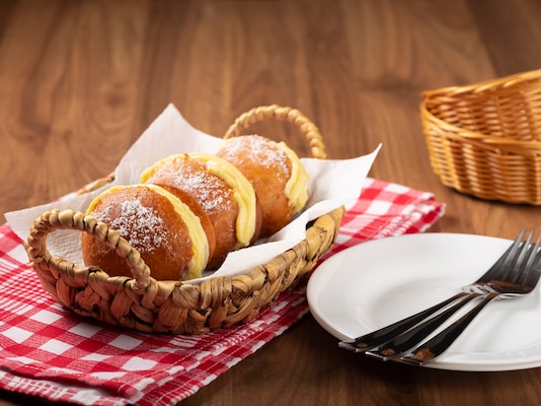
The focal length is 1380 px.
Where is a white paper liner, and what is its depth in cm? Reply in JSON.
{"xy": [190, 141], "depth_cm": 112.1}
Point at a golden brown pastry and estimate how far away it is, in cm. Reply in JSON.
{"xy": [151, 231], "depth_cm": 89.7}
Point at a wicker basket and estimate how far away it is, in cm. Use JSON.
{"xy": [177, 296], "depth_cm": 86.9}
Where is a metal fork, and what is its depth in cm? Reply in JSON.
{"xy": [433, 311], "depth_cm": 90.9}
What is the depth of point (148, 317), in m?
0.889
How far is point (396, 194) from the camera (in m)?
1.185
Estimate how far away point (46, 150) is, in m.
1.285
